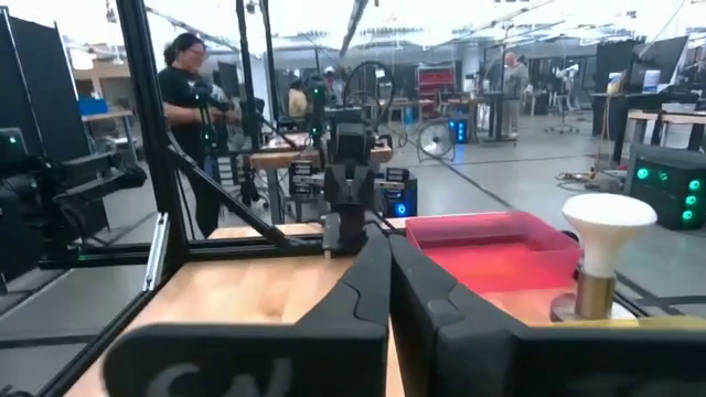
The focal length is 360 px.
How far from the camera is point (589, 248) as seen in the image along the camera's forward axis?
0.442m

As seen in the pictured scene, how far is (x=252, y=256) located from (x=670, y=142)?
417.9cm

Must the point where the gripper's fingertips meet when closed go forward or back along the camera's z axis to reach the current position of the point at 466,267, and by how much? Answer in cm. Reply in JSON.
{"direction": "forward", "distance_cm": 44.9}

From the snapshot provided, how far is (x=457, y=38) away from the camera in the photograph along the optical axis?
15.773 feet

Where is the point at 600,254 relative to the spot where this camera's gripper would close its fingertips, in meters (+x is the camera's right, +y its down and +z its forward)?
(0.298, 0.052, 0.324)

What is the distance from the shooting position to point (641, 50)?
3.627 metres

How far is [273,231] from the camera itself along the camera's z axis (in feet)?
2.511

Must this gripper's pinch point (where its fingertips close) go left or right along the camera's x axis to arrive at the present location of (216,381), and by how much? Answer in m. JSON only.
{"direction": "left", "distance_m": 0.024}

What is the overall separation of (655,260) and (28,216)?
3.236 metres

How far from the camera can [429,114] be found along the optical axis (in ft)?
16.757

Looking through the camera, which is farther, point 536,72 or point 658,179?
point 536,72

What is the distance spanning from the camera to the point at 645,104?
355.4cm

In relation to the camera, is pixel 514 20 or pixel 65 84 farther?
pixel 514 20

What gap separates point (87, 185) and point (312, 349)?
40.73 inches

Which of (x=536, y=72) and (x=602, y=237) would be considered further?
(x=536, y=72)

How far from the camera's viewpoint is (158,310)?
599mm

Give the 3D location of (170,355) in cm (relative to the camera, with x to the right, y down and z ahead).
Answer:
(-1.8, 1.6, 3.5)

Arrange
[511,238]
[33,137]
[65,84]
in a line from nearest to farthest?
1. [511,238]
2. [33,137]
3. [65,84]

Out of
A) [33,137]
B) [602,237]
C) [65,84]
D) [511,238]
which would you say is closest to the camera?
[602,237]

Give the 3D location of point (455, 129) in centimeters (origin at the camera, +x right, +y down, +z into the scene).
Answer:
(155.0, -99.3, 524.8)

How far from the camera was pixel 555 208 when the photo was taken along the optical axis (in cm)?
321.4

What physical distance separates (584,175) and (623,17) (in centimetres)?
240.2

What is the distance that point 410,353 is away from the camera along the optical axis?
0.075m

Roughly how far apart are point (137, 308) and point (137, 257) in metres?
0.216

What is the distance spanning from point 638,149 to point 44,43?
497.7 centimetres

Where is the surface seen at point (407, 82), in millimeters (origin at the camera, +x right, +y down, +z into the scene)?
(793, -1581, 4899)

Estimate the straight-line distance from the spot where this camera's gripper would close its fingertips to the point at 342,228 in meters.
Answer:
0.631
